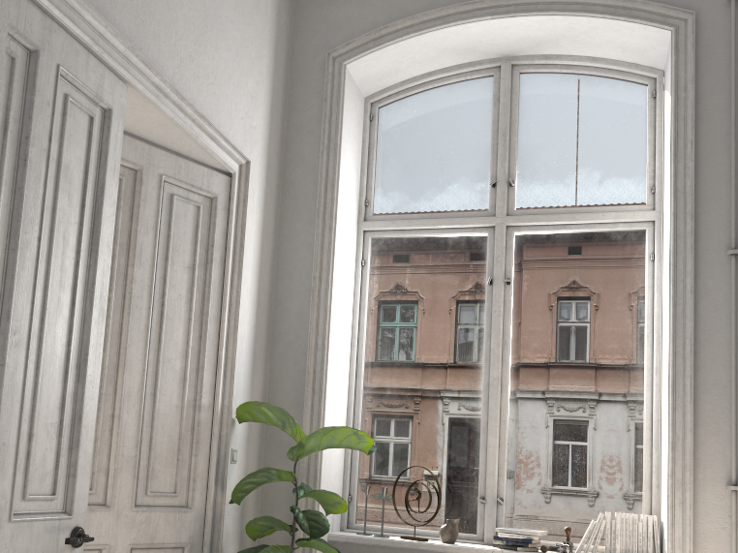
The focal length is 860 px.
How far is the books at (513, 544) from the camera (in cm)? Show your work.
Opposite edges: (493, 542), (538, 548)
Actual span ≈ 25.1 cm
Apparent span = √((538 - 493)² + (548 - 542)²) = 45 px
Distance = focal length · actual span / apparent span = 860 · 25.1 / 45 = 479.7 cm
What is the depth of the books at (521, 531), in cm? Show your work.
Opposite edges: (495, 530), (547, 533)
Actual span ≈ 29.3 cm
Apparent span = √((547 - 495)² + (533 - 530)²) = 52 px
Distance = focal length · actual span / apparent span = 860 · 29.3 / 52 = 484.6 cm
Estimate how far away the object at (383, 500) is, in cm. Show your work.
Opposite edges: (384, 486), (380, 536)
Actual span ≈ 29.5 cm
Apparent span = √((384 - 380)² + (536 - 486)²) = 50 px
Distance = focal length · actual span / apparent span = 860 · 29.5 / 50 = 507.4 cm
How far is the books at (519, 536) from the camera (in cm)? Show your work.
Opposite edges: (495, 534), (538, 538)
Actual span ≈ 24.4 cm
Apparent span = √((538 - 495)² + (538 - 534)²) = 43 px
Distance = focal length · actual span / apparent span = 860 · 24.4 / 43 = 488.0 cm
